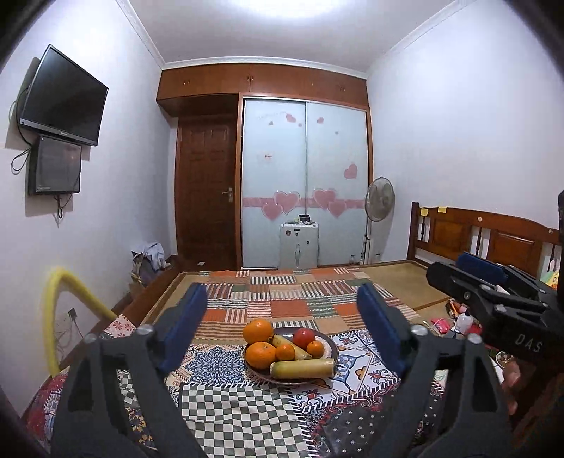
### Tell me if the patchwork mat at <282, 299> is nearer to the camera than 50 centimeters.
No.

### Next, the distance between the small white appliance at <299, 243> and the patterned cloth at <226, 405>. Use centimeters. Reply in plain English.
The straight-line distance between the small white appliance at <299, 243> and the patterned cloth at <226, 405> is 172 centimeters.

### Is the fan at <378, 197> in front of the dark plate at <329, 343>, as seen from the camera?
No.

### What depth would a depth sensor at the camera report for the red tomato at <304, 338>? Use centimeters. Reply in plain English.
Measured from the camera, the red tomato at <304, 338> is 40 centimeters away.

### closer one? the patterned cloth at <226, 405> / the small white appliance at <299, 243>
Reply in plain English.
In this photo, of the patterned cloth at <226, 405> and the small white appliance at <299, 243>, the one closer to the camera is the patterned cloth.

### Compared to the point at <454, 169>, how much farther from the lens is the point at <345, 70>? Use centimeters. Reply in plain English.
The difference in camera distance, the point at <345, 70> minus the point at <454, 169>, is 94 centimeters.

